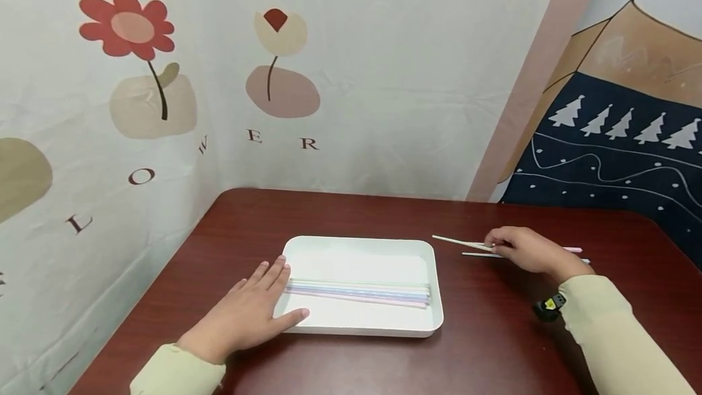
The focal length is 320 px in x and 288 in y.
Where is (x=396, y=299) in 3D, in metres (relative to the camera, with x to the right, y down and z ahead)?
(0.077, 0.188, 0.529)

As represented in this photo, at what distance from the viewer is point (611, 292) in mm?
393

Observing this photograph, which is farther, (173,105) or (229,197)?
(229,197)

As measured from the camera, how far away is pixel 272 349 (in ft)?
1.579

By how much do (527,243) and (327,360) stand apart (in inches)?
14.08

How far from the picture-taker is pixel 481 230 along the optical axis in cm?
65.5

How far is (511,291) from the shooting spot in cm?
54.9

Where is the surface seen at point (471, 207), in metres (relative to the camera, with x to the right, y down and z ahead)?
(0.281, 0.026, 0.720)

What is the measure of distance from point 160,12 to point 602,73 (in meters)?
0.698

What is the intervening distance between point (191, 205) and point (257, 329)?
13.41 inches

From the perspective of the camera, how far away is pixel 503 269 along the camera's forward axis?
58.6 centimetres

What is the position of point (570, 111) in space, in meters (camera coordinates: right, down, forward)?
(0.413, -0.178, 0.558)

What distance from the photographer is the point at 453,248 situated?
61.8 centimetres

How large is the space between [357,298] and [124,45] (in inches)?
21.32

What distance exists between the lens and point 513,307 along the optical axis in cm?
52.1

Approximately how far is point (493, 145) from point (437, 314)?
1.228 feet

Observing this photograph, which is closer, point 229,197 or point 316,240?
point 316,240

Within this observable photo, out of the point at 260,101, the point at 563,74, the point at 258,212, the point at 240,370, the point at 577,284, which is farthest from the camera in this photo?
the point at 258,212

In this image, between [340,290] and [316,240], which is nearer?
[340,290]

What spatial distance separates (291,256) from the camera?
581 millimetres

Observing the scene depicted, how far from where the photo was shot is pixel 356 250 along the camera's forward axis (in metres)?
0.597

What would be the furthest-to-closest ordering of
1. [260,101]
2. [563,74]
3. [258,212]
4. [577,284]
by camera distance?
[258,212]
[260,101]
[563,74]
[577,284]

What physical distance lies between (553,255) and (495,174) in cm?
26.4
